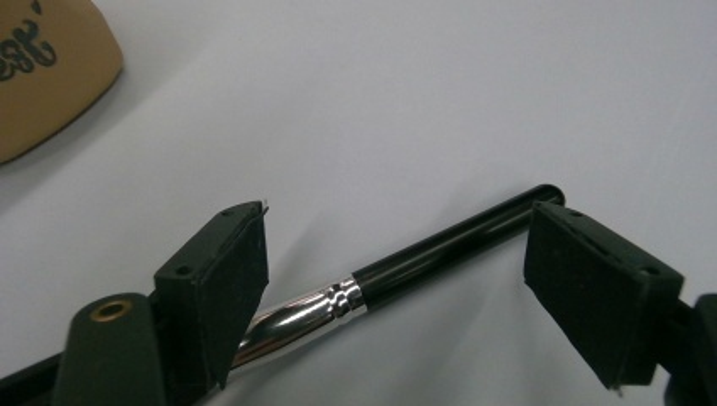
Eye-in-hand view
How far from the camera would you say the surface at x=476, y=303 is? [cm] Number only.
11.5
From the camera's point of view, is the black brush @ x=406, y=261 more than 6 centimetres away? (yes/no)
yes
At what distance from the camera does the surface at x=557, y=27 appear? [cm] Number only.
16.8
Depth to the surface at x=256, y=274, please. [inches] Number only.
3.4
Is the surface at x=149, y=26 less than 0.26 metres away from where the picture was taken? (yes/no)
yes
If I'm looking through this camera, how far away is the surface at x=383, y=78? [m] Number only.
0.154
